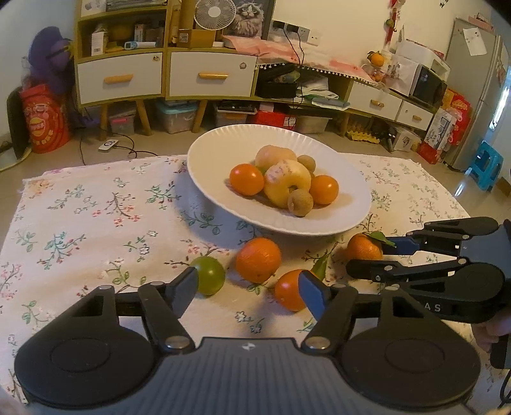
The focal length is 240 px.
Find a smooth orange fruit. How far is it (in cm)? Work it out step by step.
Position in the image: (259, 258)
Edges: (243, 278), (274, 242)
Span in the image = √((274 - 243)² + (278 - 242)²) = 48 px
Physical span ≈ 3.7 cm
Depth = focal length · physical span / span in the image = 240 · 3.7 / 48 = 18.5 cm
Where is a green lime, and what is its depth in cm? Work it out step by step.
Position in the image: (211, 273)
Edges: (203, 256), (215, 293)
Span in the image = √((215 - 203)² + (293 - 256)²) = 39 px
Physical span ≈ 2.9 cm
Depth = focal length · physical span / span in the image = 240 · 2.9 / 39 = 17.8 cm
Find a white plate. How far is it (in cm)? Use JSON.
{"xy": [224, 147], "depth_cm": 28.6}
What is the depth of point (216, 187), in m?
0.223
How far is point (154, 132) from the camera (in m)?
1.014
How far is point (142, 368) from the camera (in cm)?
4.5
